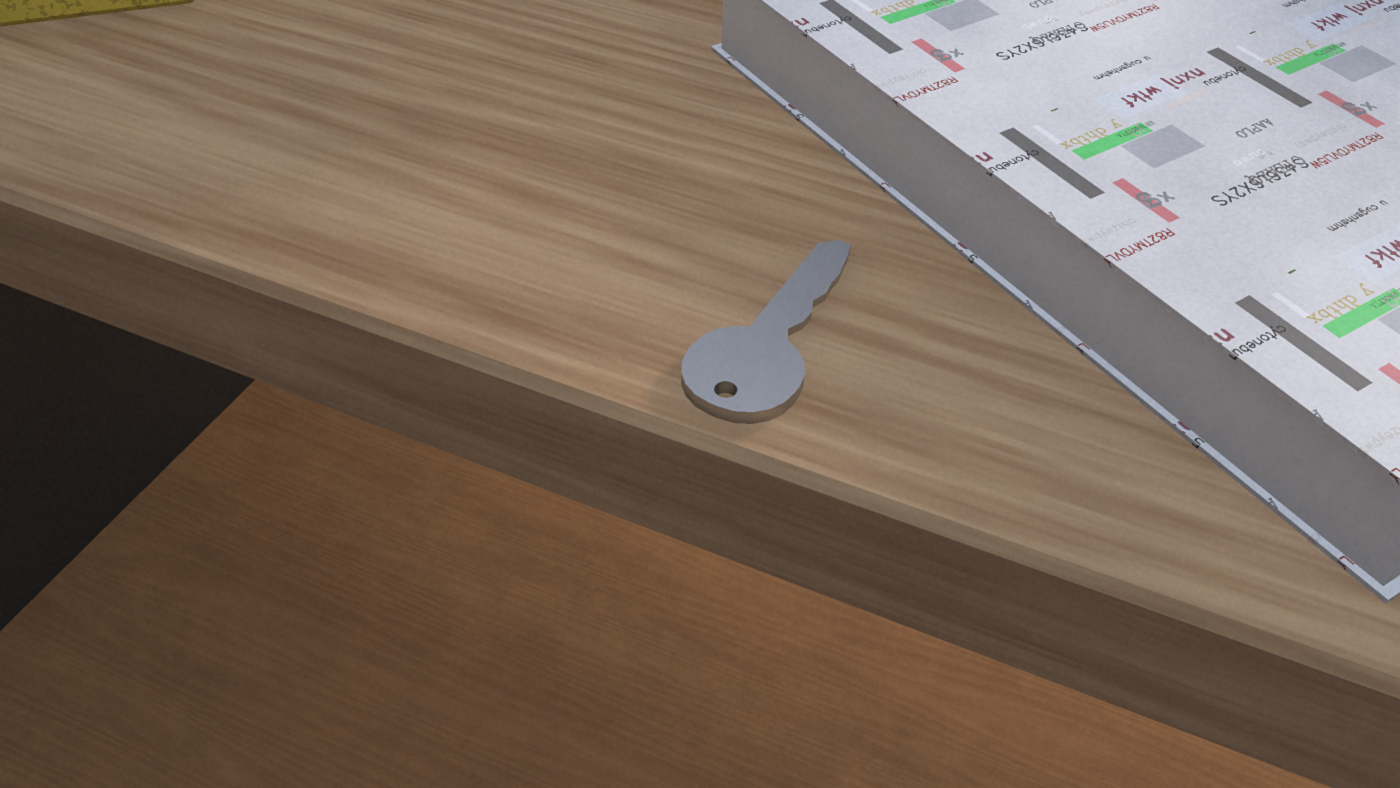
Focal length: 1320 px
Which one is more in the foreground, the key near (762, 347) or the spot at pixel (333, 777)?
The key near (762, 347).
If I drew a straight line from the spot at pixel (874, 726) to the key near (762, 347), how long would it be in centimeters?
Approximately 87.3 cm.
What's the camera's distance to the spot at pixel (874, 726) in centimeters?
Approximately 105.0 cm.
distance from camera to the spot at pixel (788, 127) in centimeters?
Approximately 28.5 cm.
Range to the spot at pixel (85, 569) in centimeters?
Approximately 114.1 cm.
